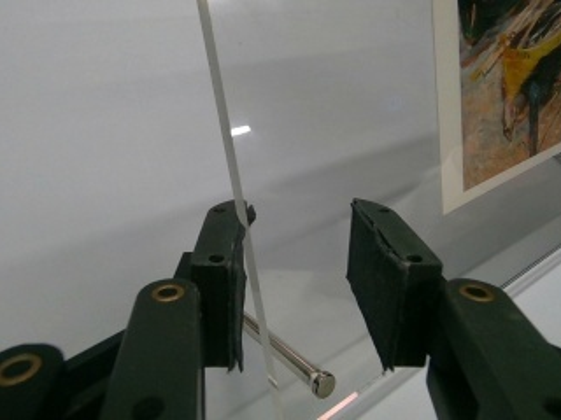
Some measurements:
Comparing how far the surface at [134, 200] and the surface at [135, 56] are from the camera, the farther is the surface at [135, 56].
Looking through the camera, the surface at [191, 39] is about 31.5 cm away.
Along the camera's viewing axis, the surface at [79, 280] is 15.6 cm out.
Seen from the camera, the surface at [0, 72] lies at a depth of 23.4 cm.
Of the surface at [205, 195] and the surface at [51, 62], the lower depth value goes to the surface at [205, 195].
